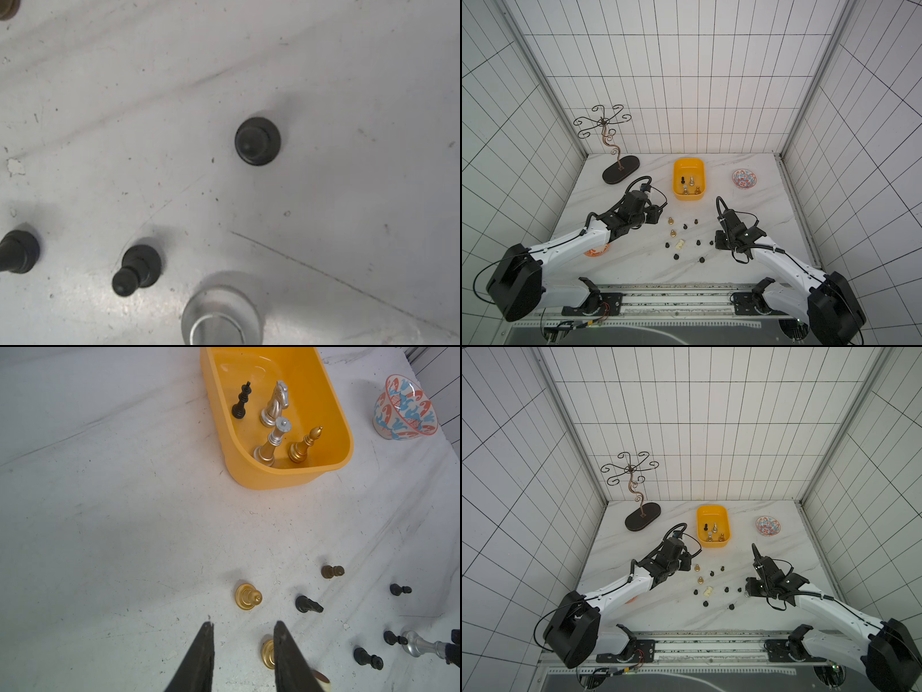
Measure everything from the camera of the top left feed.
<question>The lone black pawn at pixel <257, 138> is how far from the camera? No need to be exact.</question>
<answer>Roughly 0.13 m.</answer>
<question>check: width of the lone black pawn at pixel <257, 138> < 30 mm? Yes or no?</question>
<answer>Yes.</answer>
